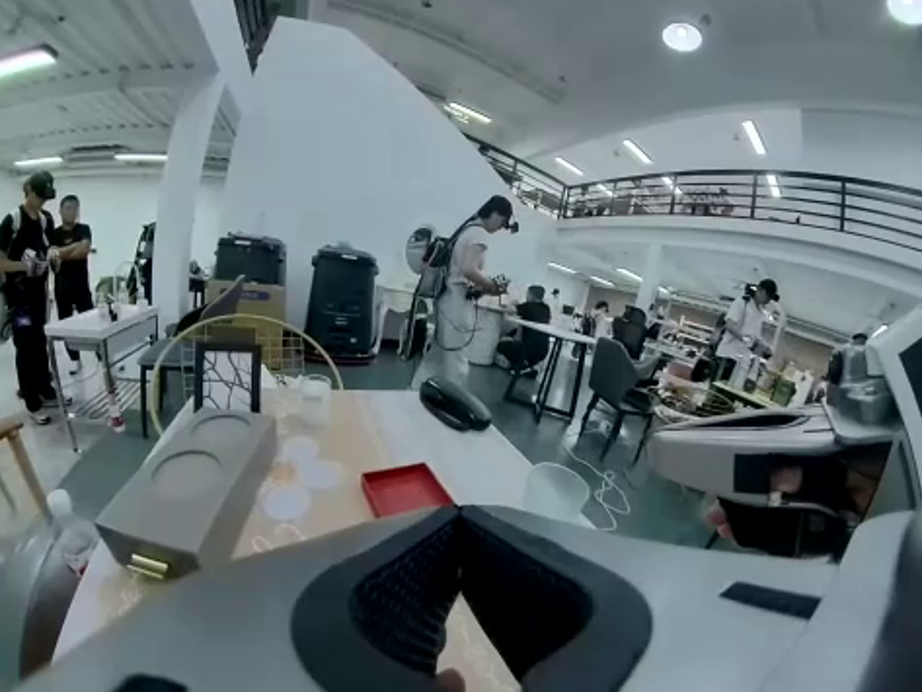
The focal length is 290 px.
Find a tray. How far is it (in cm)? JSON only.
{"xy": [406, 490], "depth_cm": 39.1}
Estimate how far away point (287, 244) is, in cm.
246.6
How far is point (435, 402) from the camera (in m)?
0.66
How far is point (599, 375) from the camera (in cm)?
190.7
